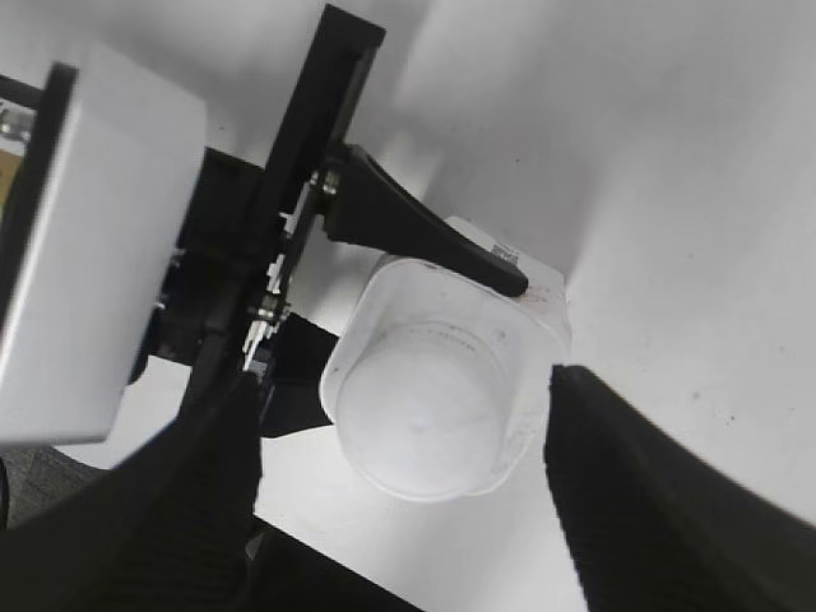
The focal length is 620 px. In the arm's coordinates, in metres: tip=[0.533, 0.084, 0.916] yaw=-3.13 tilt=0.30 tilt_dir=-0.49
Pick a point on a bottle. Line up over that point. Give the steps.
Bottle: at (523, 307)
Going straight down, the gripper lands at: (424, 376)
Gap right in the picture ≈ 0.019 m
Gap up in the picture ≈ 0.006 m
Picture right, in the arm's axes = (cos(yaw), sin(yaw)) = (cos(-3.13), sin(-3.13)) = (-1.000, -0.012)
Picture up, in the arm's axes = (-sin(yaw), cos(yaw)) = (0.012, -1.000)
Move = gap right × picture right + gap up × picture up = 0.019 × (-1.000, -0.012) + 0.006 × (0.012, -1.000) = (-0.019, -0.006) m
Goal = tip + move = (0.533, 0.084) + (-0.019, -0.006) = (0.514, 0.078) m
Length of the move = √((-0.019)² + (-0.006)²) = 0.01992 m
Already lined up (within 0.02 m)? 0.01992 < 0.02, so yes
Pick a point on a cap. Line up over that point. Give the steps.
Cap: at (421, 413)
Going straight down, the gripper lands at: (424, 376)
Gap right in the picture ≈ 0.000 m
Gap up in the picture ≈ -0.009 m
Picture right, in the arm's axes = (cos(yaw), sin(yaw)) = (cos(-3.13), sin(-3.13)) = (-1.000, -0.012)
Picture up, in the arm's axes = (-sin(yaw), cos(yaw)) = (0.012, -1.000)
Move = gap right × picture right + gap up × picture up = 0.000 × (-1.000, -0.012) + (-0.009) × (0.012, -1.000) = (0.000, 0.009) m
Goal = tip + move = (0.533, 0.084) + (0.000, 0.009) = (0.533, 0.093) m
Length of the move = √(0.000² + 0.009²) = 0.009 m
Already lined up (within 0.02 m)? 0.009 < 0.02, so yes
